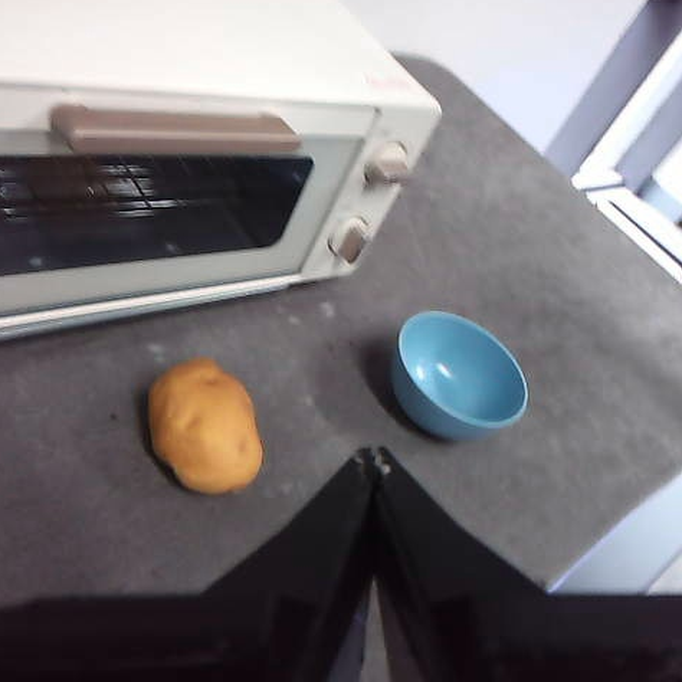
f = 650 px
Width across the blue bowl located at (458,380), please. 11.3 cm.
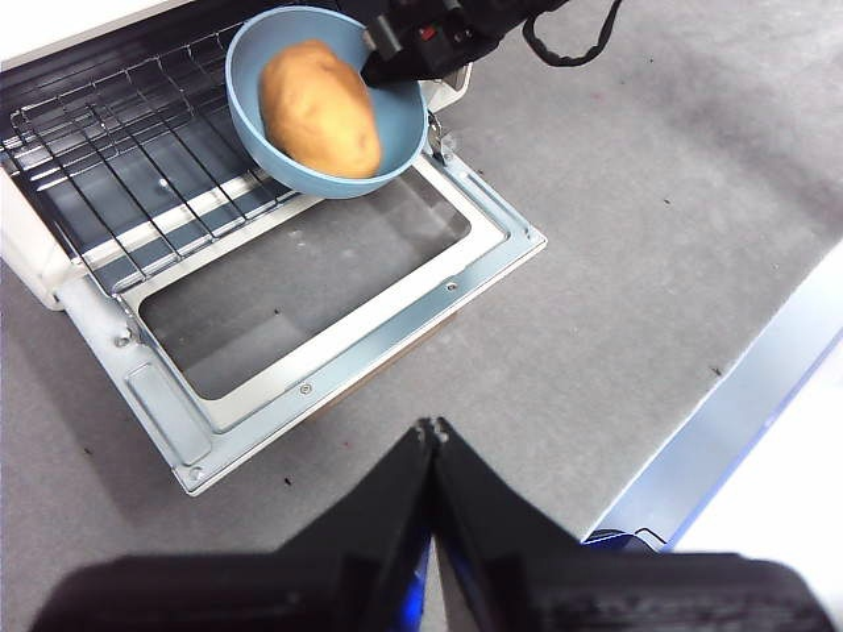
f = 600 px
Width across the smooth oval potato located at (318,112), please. 7.2 cm.
